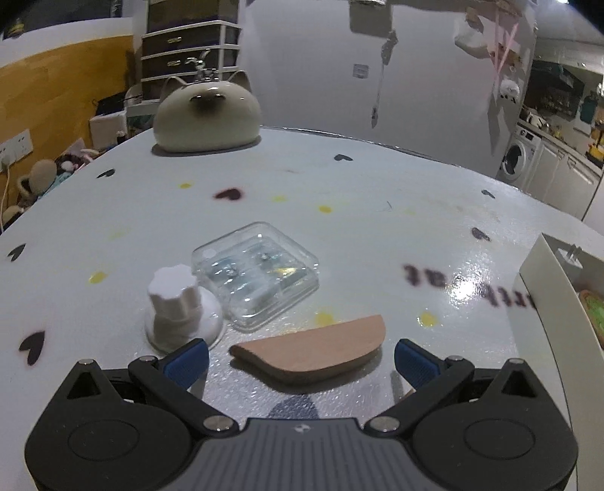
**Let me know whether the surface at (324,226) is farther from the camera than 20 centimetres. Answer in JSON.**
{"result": true}

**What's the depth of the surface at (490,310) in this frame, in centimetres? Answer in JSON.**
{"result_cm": 19.6}

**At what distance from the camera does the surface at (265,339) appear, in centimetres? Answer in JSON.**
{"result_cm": 14.8}

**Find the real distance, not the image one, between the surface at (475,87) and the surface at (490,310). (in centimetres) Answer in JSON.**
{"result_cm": 103.1}

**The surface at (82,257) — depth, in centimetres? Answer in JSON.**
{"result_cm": 19.7}

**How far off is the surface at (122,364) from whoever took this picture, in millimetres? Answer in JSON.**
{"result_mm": 137}

